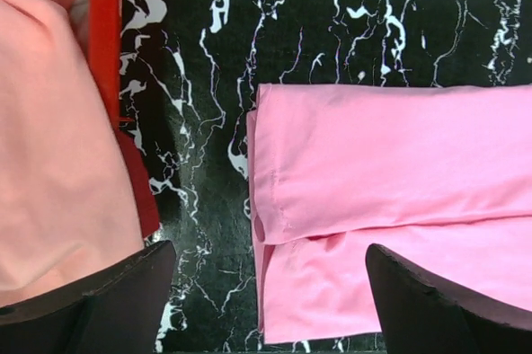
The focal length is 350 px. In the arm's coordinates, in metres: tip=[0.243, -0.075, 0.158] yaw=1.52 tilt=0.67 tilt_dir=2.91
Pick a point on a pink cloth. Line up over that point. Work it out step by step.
Pink cloth: at (444, 175)
Going straight down, the gripper lands at: (245, 191)
Offset right in the picture ≈ 0.179 m
Offset up in the picture ≈ 0.014 m
Picture right, in the arm's axes = (cos(yaw), sin(yaw)) = (cos(1.52), sin(1.52)) = (0.051, 0.999)
Picture up, in the arm's axes = (-sin(yaw), cos(yaw)) = (-0.999, 0.051)
Move = offset right × picture right + offset up × picture up = 0.179 × (0.051, 0.999) + 0.014 × (-0.999, 0.051) = (-0.005, 0.180) m
Goal = tip + move = (0.243, -0.075) + (-0.005, 0.180) = (0.238, 0.105) m
Distance to move = √((-0.005)² + 0.180²) = 0.180 m
Lined up before the move (within 0.02 m)? 0.180 ≥ 0.02, so no
